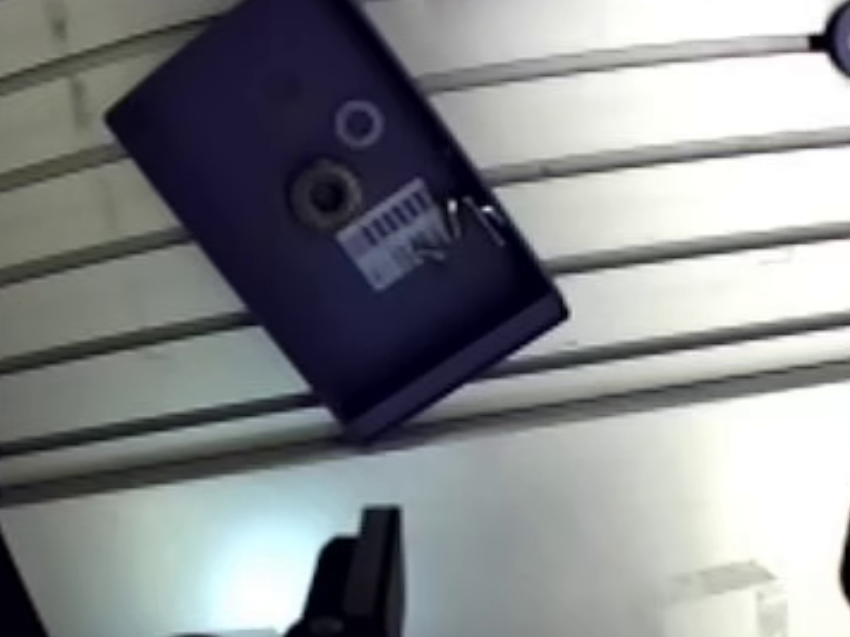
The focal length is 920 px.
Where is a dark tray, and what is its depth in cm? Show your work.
Pixel: (211, 130)
Endpoints: (231, 284), (446, 128)
Span in pixels = sqrt((446 - 231)^2 + (284 - 128)^2) = 266 px
Physical span: about 12.9 cm
Distance from the camera = focal length * physical span / span in pixels = 920 * 12.9 / 266 = 44.6 cm
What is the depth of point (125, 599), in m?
0.52
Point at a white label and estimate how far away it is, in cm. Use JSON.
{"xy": [389, 219], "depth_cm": 43.6}
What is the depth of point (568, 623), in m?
0.53
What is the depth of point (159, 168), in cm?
41.7
